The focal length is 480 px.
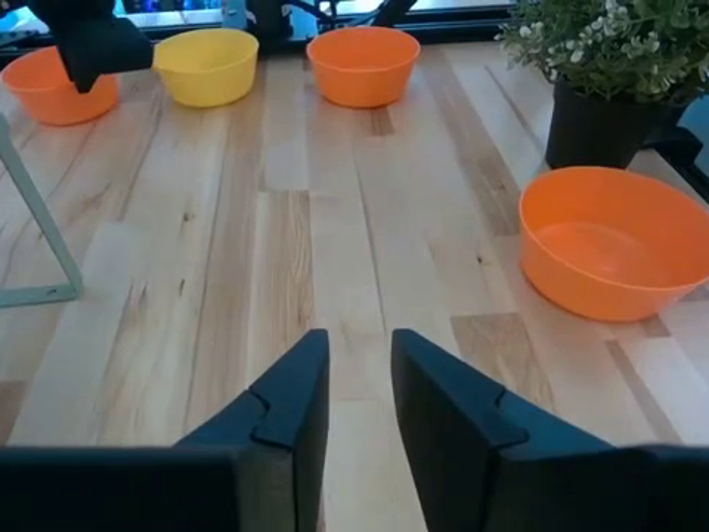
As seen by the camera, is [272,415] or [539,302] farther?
[539,302]

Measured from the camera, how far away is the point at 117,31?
0.383m

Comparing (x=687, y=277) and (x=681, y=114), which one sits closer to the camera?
(x=687, y=277)

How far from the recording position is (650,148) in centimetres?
46.0

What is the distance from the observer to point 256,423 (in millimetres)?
63

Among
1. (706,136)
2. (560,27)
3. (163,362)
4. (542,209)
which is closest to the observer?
(163,362)

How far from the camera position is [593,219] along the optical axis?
0.371m

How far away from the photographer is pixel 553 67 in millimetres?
334

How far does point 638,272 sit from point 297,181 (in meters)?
0.269

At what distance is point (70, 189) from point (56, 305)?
0.142 meters

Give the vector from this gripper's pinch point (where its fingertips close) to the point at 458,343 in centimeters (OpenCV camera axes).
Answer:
(6.2, 2.8, 19.2)

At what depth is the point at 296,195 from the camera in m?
0.405

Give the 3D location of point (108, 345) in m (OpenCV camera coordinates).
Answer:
(-0.158, 0.051, 0.295)

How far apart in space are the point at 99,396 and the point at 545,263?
28.2cm

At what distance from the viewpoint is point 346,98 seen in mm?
503

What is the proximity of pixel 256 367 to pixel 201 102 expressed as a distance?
0.342m

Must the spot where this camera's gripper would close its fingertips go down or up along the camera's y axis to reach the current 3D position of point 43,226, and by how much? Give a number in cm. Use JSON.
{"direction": "up", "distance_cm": 4.4}

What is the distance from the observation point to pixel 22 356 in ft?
0.942

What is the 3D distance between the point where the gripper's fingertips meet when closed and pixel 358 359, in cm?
18.6

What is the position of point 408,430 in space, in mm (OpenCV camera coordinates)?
(10, 32, 92)

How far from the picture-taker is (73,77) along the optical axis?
0.375m

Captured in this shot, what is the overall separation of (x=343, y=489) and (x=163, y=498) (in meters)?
0.223

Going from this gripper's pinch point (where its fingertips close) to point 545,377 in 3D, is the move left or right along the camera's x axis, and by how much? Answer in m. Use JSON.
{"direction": "right", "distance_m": 0.109}

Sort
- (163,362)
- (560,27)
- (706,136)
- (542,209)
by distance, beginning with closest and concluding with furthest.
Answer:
(163,362)
(560,27)
(542,209)
(706,136)

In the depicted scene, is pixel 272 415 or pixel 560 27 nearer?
pixel 272 415

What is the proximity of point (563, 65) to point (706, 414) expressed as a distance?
228mm

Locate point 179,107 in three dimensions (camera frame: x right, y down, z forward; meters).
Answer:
(-0.194, -0.175, 0.515)
